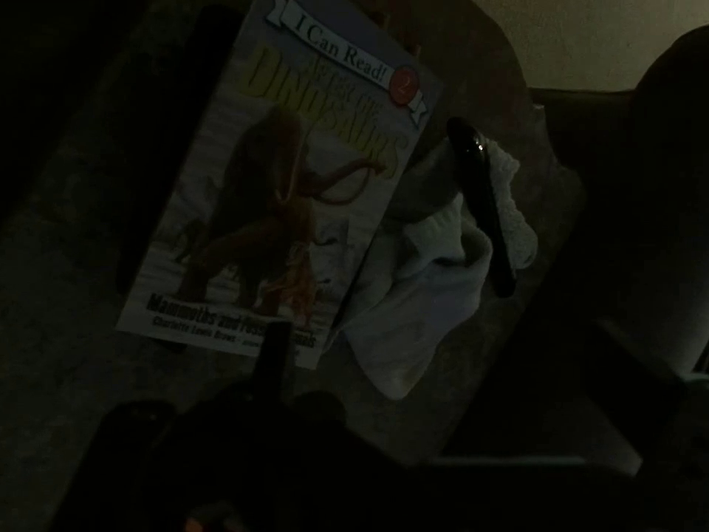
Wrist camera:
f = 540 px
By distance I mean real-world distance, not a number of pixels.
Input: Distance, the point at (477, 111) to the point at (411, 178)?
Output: 9.8cm.
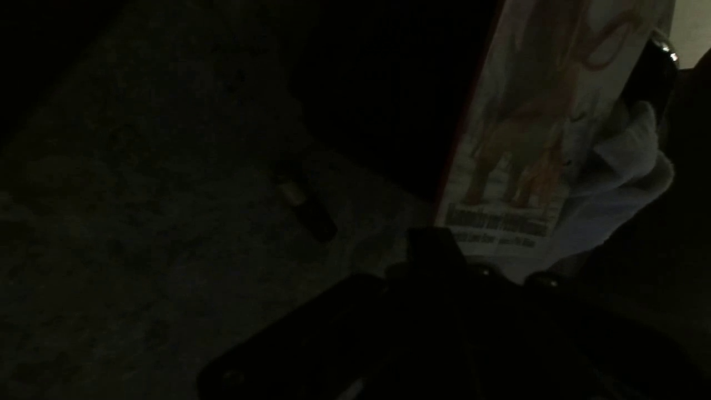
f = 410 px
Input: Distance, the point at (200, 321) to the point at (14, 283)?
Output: 7.8cm.
